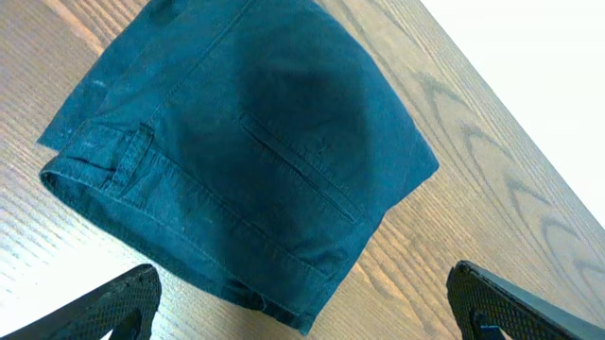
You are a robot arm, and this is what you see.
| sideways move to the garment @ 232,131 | Left 54 millimeters |
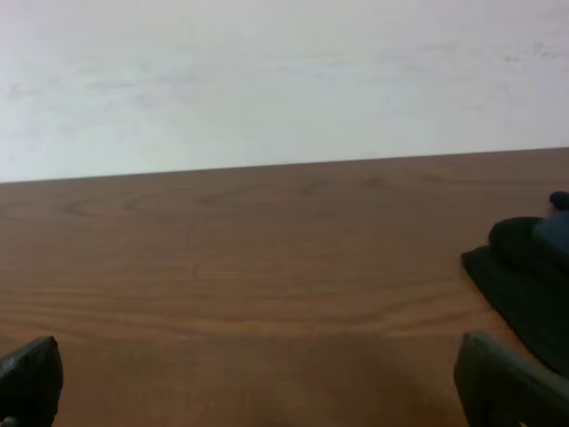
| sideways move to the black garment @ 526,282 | Right 221 millimeters |
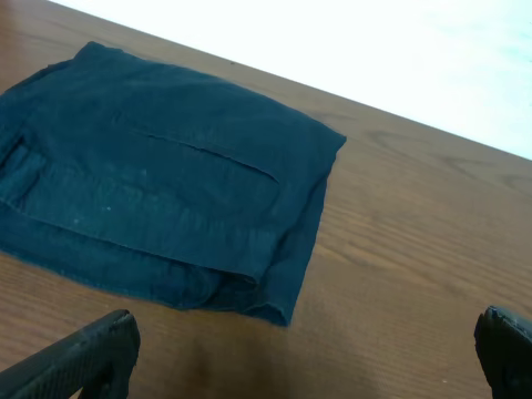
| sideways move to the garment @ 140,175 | Left 119 millimeters |
